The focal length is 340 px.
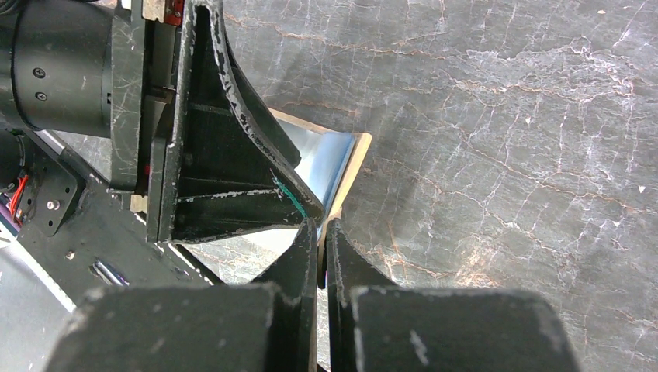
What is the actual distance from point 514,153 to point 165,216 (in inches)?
8.08

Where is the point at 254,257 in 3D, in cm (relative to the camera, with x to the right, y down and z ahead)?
(-5.8, 5.7, 27.1)

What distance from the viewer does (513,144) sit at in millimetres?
215

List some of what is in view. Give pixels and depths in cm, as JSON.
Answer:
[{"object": "card holder", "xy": [351, 167], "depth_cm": 17.5}]

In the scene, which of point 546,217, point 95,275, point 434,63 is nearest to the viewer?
point 546,217

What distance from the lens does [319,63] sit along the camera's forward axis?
261 millimetres

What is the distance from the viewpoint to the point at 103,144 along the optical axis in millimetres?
330

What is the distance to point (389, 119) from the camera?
9.50 inches

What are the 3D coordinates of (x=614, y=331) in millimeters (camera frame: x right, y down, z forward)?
(168, 84, 194)

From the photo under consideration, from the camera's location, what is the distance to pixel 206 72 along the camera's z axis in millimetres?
124

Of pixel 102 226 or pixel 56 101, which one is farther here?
pixel 102 226

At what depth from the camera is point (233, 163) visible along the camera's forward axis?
15.0cm

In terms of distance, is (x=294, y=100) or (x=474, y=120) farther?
(x=294, y=100)

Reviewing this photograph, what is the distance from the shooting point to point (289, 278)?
0.082 m

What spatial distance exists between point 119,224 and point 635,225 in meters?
0.396

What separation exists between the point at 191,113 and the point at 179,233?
5.4 centimetres

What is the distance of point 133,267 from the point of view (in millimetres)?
309

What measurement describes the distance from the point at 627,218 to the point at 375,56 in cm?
18.8
